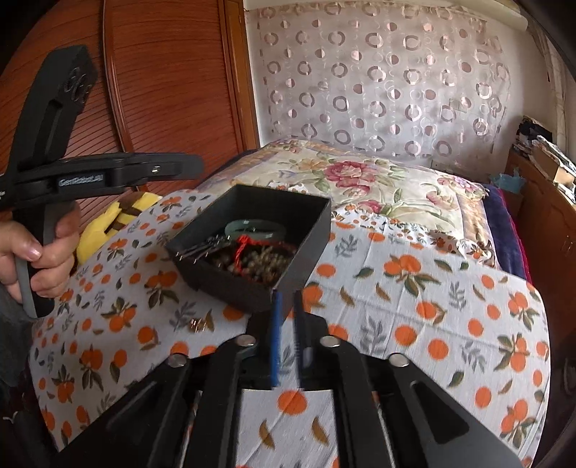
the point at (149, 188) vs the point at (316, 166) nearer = point at (149, 188)
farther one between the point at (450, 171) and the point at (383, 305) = point at (450, 171)
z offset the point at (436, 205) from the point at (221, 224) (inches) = 19.8
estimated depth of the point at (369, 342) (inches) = 6.4
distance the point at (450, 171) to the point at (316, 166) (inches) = 53.4
